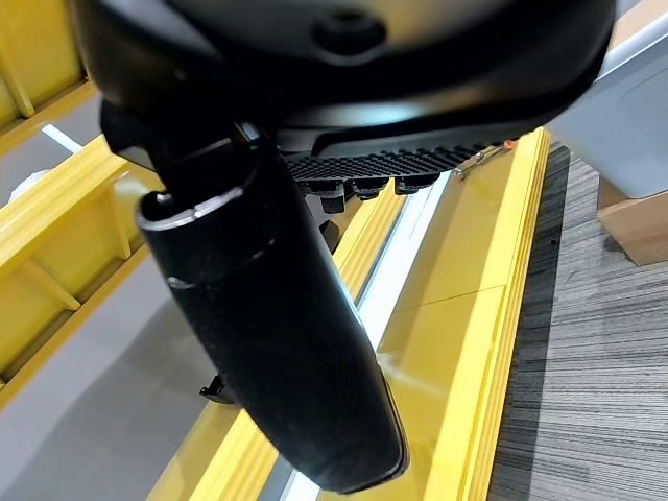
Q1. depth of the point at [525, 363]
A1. 83.4 cm

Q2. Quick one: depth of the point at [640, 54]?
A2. 42.9 cm

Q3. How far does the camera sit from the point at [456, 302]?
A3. 81.8 cm

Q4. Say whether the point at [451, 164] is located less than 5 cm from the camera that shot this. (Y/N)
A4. N

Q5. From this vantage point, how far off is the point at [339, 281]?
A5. 7.1 cm

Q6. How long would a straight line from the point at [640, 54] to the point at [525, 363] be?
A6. 70.3 cm

